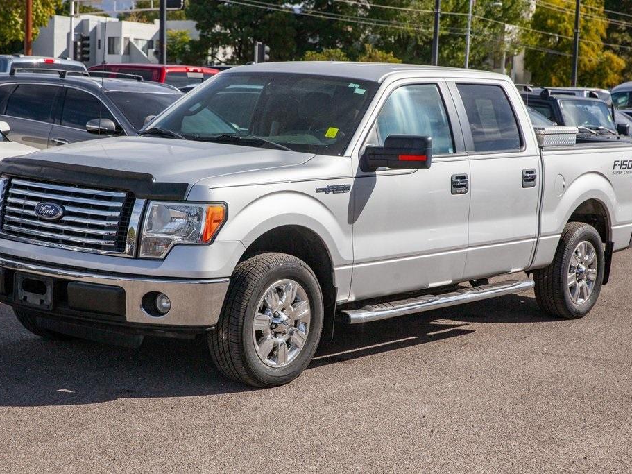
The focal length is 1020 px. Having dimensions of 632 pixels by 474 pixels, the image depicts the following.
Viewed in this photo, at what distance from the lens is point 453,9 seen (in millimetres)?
71015

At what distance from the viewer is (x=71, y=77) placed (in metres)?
12.1

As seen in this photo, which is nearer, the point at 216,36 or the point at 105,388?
the point at 105,388

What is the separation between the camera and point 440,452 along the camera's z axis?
15.7 feet

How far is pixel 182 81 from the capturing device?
1998 cm

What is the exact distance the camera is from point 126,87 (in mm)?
11905

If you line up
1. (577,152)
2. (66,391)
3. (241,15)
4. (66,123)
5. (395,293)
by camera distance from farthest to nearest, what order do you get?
(241,15)
(66,123)
(577,152)
(395,293)
(66,391)

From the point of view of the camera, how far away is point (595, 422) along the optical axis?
17.6 feet

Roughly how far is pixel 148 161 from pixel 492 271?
9.05 feet

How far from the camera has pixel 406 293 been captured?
23.0ft

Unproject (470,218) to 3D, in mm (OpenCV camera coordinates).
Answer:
(1031, -121, 6825)

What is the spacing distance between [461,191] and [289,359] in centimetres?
176

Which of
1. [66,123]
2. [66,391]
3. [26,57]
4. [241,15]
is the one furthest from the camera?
[241,15]

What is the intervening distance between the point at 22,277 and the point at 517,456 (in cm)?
277

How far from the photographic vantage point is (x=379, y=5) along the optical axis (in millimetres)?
68035

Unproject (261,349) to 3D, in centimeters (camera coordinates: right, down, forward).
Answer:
(-30, 62, 560)

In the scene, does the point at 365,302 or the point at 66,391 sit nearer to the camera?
the point at 66,391

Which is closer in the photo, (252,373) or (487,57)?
(252,373)

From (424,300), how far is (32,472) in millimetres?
3017

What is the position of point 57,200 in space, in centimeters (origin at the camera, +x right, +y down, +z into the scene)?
(-141, -20, 553)

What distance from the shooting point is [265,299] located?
5572mm

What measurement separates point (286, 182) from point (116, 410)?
1.52 m

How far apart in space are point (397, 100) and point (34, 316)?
104 inches
